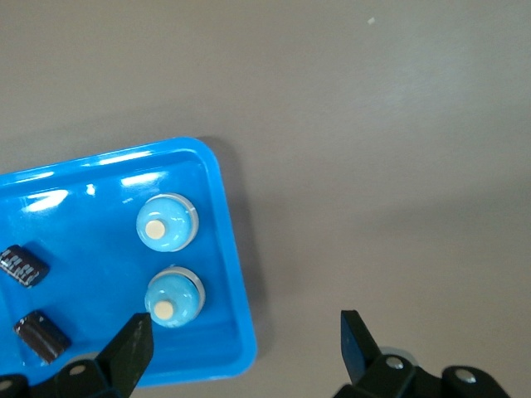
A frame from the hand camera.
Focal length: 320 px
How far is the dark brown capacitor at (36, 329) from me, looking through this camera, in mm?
360 mm
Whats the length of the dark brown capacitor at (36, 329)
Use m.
0.057 m
